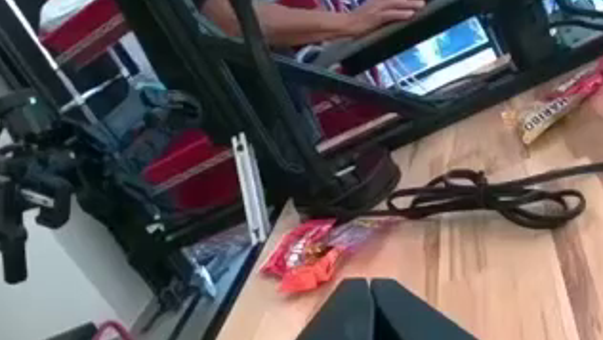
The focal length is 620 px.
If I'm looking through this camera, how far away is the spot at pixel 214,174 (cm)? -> 280.1 centimetres, roughly.
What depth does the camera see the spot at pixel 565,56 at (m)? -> I'd say 0.683 metres.
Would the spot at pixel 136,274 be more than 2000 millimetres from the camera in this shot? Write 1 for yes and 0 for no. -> 1
